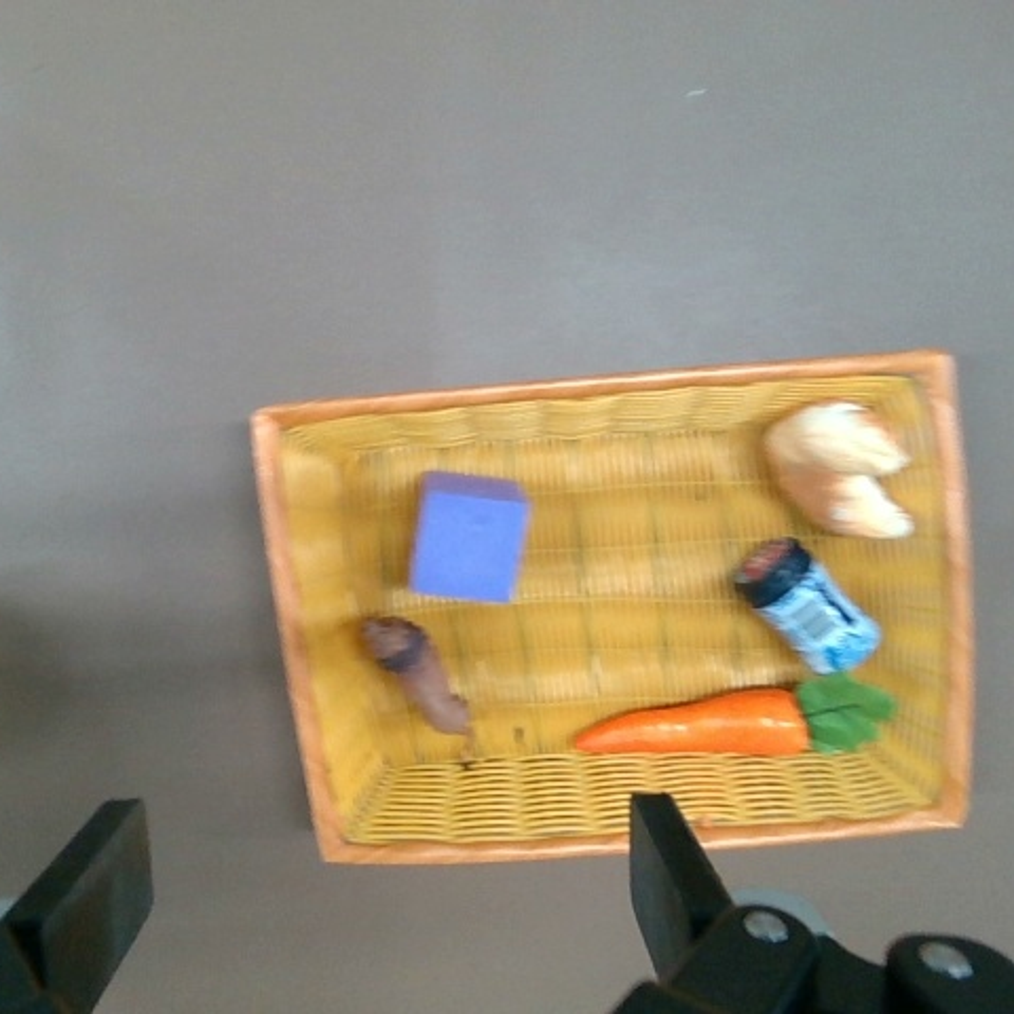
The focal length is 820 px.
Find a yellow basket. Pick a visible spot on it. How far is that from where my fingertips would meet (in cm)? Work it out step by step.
Where the fingertips would meet: pixel (392, 808), depth ~ 16.4 cm
Yellow basket: pixel (641, 470), depth ~ 52.2 cm
Ahead = object depth - fingertip depth = 52.2 - 16.4 = 35.8 cm
Right of the fingertips ~ 13.5 cm
Down from the fingertips ~ -8.6 cm
Distance = sqrt(ahead**2 + right**2 + down**2) = sqrt(35.8**2 + 13.5**2 + (-8.6)**2) = 39.2 cm
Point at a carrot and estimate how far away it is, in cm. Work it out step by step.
Location: (763, 723)
Opposite edges: (601, 722), (805, 722)
Size in the image = 805 - 601 = 204 px
Actual size ~ 12.6 cm
Distance from the camera = focal length * actual size / size in the image = 820 * 12.6 / 204 = 50.6 cm
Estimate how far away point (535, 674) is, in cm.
54.6
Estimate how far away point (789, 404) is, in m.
0.48
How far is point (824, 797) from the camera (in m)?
0.51
